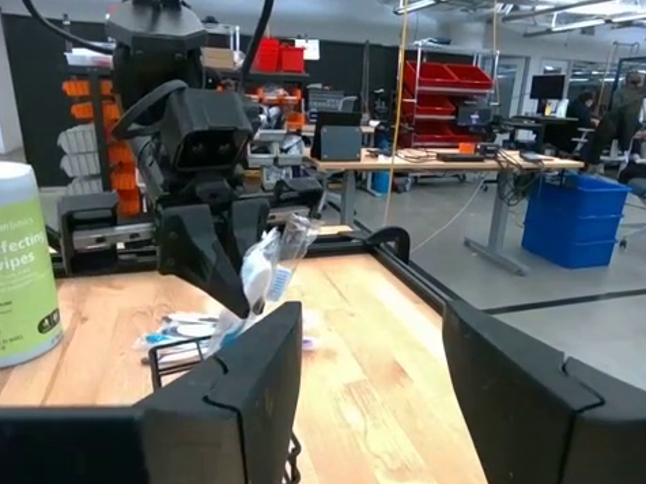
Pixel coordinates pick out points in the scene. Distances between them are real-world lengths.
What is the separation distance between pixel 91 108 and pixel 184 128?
2627 millimetres

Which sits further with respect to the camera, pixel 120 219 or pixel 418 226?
pixel 418 226

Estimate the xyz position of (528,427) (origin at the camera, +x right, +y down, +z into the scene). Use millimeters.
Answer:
(33, 29, 69)

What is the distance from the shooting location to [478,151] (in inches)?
112.44

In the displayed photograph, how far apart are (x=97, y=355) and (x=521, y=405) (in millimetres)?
559

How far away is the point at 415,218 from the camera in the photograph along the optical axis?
4222mm

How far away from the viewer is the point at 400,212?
4.37 metres

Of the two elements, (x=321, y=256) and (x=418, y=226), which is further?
(x=418, y=226)

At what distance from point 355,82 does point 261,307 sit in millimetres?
5043

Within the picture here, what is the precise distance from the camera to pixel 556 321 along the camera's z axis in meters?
2.36

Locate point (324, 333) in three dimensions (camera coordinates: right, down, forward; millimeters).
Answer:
(2, 123, 591)

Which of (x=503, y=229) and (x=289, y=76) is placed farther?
(x=503, y=229)

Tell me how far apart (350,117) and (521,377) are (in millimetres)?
2448

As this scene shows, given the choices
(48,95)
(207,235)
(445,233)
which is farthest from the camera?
(48,95)

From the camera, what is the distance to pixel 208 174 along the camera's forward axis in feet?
1.09

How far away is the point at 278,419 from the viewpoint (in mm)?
79

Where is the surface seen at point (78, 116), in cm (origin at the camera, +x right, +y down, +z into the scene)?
(-145.3, -74.7, 262.0)

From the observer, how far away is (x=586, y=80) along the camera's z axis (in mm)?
5532

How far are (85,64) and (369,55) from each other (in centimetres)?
334.0

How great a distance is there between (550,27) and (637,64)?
116.7 centimetres

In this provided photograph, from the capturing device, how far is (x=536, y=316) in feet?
7.95

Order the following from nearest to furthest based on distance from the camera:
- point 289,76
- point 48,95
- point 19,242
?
1. point 19,242
2. point 289,76
3. point 48,95

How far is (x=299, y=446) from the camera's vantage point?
0.40m
